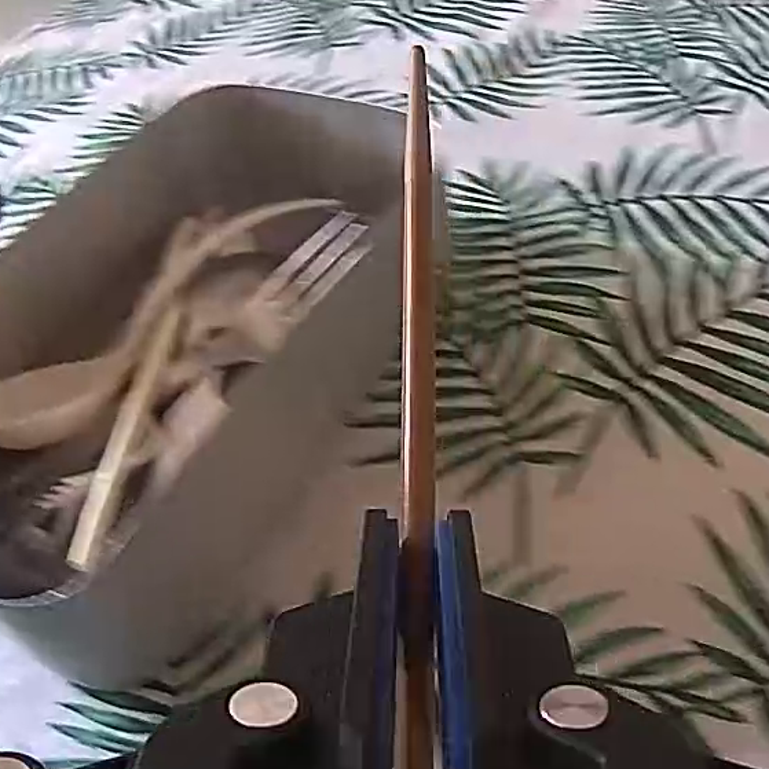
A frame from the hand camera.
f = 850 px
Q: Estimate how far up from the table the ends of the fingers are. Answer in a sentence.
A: The tips are 0.091 meters up.
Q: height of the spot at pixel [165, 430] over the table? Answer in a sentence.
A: Its height is 0.020 meters.
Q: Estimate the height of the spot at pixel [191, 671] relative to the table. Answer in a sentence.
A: Its height is 0.000 meters.
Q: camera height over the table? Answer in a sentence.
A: It's 0.208 meters up.
